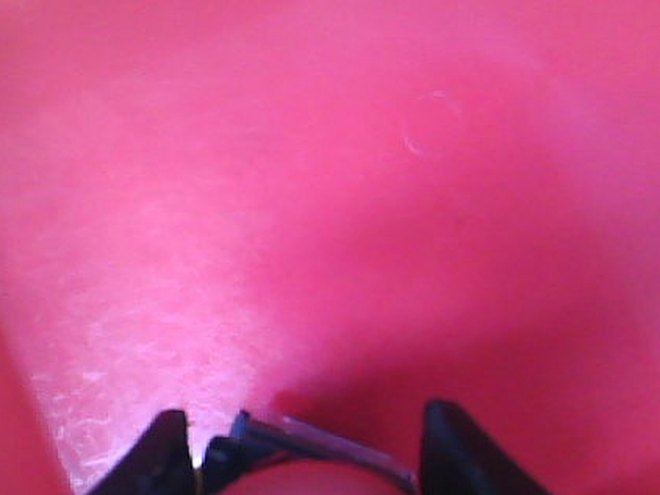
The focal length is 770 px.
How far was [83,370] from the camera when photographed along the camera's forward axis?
0.590ft

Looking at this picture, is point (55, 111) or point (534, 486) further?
point (55, 111)

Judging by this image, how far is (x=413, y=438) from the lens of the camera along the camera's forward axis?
17.6 cm

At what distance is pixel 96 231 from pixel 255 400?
5.7cm

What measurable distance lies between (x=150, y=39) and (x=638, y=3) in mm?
121

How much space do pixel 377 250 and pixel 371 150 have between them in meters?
0.025

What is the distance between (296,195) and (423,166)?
0.032 meters

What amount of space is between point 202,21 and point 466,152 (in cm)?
7.5

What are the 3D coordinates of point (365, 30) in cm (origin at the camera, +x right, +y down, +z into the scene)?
(0.9, -5.5, 19.5)

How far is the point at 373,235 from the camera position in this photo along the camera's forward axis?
0.186 meters

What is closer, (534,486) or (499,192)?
(534,486)

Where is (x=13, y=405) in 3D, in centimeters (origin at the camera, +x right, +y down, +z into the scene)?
(-7.1, 3.6, 17.2)

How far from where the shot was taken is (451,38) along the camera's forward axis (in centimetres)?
19.4

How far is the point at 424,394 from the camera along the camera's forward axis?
7.00 inches

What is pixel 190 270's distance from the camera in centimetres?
18.5

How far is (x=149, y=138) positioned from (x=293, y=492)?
121 millimetres

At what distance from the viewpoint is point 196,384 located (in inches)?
7.04

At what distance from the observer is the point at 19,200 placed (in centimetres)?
18.8

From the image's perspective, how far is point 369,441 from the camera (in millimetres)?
176

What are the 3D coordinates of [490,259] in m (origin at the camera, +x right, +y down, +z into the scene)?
(0.038, 0.003, 0.183)

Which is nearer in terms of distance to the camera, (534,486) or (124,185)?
(534,486)
